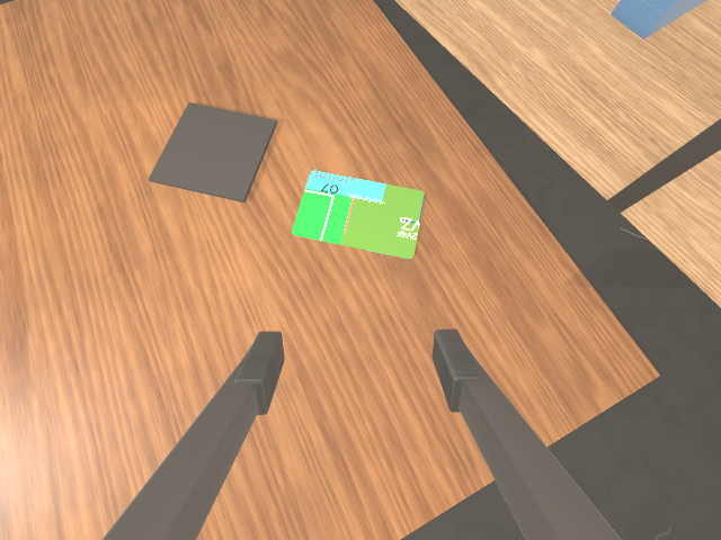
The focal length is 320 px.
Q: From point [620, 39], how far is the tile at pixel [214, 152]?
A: about 206.1 cm
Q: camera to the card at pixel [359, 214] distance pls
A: about 22.8 cm
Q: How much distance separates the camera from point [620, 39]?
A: about 149.3 cm
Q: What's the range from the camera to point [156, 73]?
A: about 27.1 cm
